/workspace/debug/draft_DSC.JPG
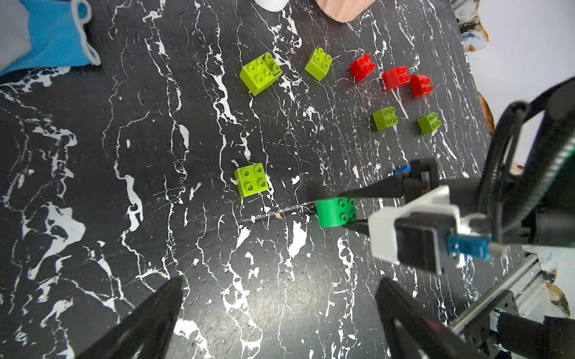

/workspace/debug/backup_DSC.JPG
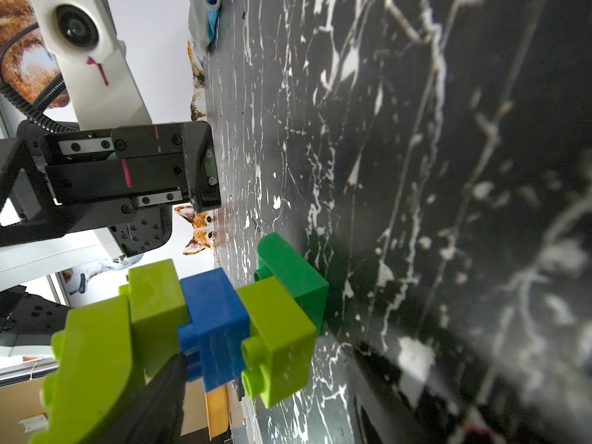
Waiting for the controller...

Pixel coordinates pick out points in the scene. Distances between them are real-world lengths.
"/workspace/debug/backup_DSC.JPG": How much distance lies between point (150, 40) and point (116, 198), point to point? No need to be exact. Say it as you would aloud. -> fifty-one centimetres
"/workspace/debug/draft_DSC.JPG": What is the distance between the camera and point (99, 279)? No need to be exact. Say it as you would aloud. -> eighteen centimetres
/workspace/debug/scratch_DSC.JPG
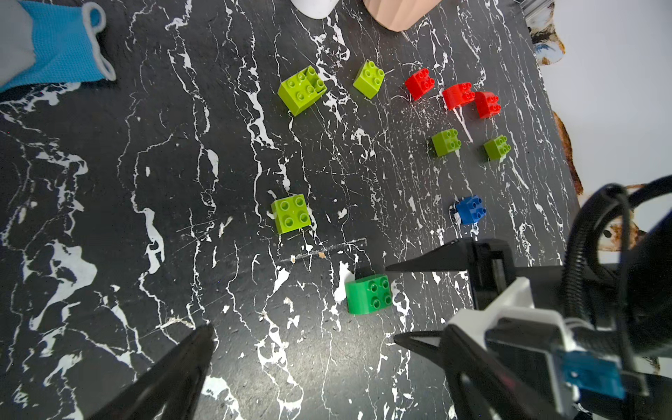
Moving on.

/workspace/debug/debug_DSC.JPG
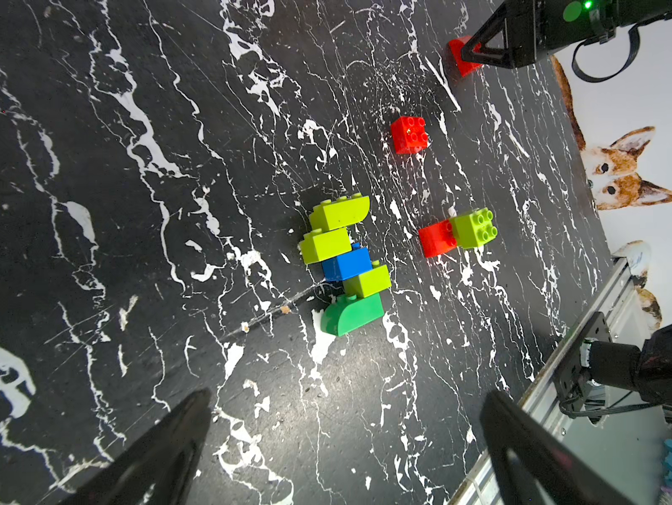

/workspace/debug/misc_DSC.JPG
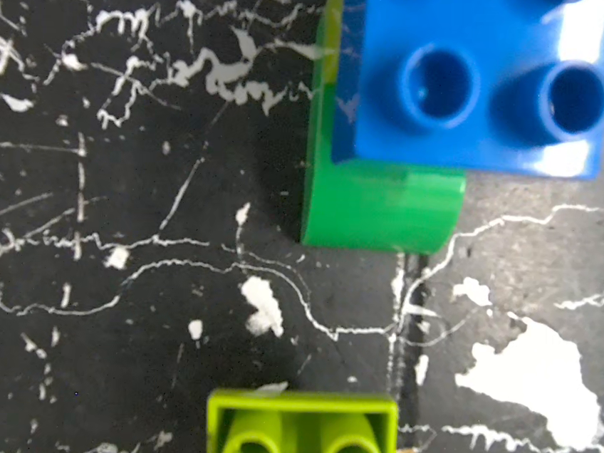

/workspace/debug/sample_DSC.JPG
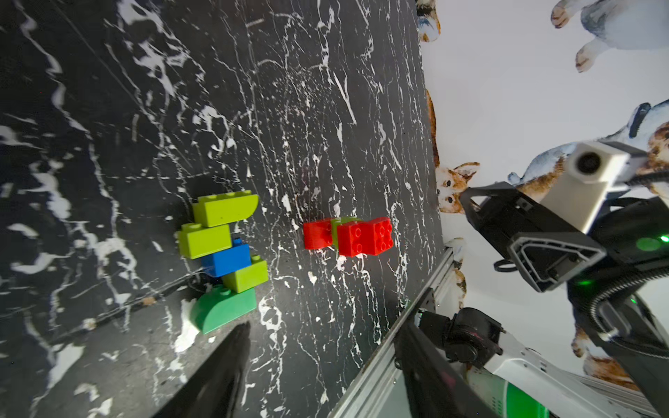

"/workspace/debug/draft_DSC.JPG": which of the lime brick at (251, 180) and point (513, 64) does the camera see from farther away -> point (513, 64)
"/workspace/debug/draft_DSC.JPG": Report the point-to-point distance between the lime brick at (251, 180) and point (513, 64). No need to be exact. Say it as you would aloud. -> seventy-nine centimetres
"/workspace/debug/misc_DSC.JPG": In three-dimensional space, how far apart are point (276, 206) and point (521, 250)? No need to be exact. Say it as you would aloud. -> six centimetres
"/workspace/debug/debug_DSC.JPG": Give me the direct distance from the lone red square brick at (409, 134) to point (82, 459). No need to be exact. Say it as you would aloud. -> thirty-four centimetres
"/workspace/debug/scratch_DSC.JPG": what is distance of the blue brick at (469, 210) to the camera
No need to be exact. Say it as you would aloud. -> thirty-five centimetres
